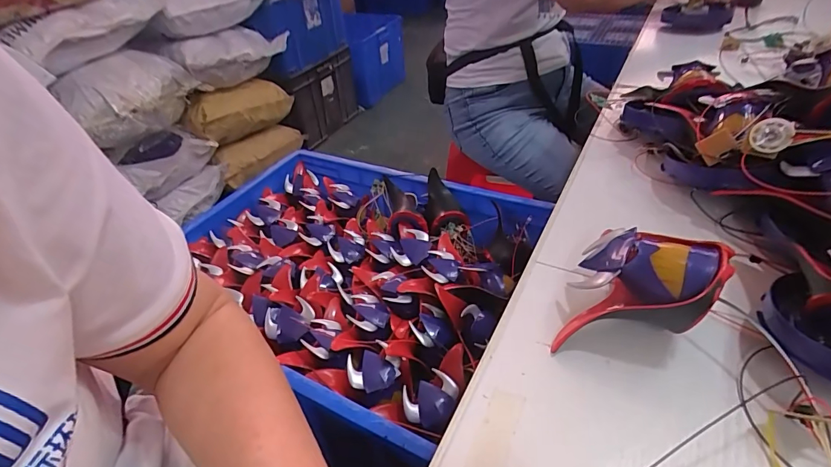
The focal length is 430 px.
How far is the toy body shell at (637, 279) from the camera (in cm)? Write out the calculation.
Edges: (550, 351), (734, 251)
Physical span ≈ 13.7 cm
Span in pixels = √((734 − 550)² + (351 − 251)²) = 209 px
Depth = focal length × physical span ÷ span in pixels = 430 × 13.7 ÷ 209 = 28.2 cm
